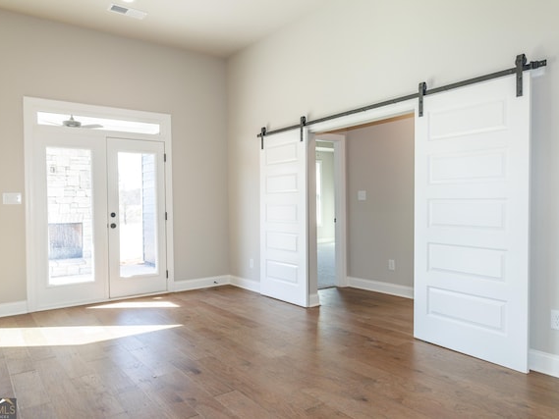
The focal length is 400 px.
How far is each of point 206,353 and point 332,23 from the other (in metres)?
3.63

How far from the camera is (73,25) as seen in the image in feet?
15.7

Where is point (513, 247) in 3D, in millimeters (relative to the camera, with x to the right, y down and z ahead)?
(1680, 275, 2901)

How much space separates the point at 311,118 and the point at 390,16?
134 cm

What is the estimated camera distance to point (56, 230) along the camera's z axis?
4702mm

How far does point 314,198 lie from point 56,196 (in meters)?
3.11

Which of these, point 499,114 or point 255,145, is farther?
point 255,145

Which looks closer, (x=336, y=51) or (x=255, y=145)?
(x=336, y=51)

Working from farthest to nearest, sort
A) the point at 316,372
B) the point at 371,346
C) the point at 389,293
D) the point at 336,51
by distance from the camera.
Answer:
1. the point at 389,293
2. the point at 336,51
3. the point at 371,346
4. the point at 316,372

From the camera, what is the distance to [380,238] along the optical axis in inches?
219

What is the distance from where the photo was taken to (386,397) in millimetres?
2491

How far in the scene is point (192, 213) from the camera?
5813mm

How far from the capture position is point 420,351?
10.7 ft

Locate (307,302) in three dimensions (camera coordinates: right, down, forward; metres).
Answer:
(0.32, 1.10, 4.69)

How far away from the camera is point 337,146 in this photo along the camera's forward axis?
5.92 m

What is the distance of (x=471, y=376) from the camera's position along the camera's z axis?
2.80 metres

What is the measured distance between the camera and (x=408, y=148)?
17.4ft

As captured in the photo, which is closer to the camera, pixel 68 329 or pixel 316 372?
pixel 316 372

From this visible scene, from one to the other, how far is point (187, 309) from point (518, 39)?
4.09 metres

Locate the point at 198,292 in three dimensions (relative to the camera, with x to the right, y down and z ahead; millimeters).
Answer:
(-1134, 1173, 5540)

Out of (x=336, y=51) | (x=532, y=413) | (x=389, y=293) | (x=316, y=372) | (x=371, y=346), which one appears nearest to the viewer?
(x=532, y=413)

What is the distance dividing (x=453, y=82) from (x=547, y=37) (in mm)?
674

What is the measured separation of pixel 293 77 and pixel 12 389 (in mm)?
4168
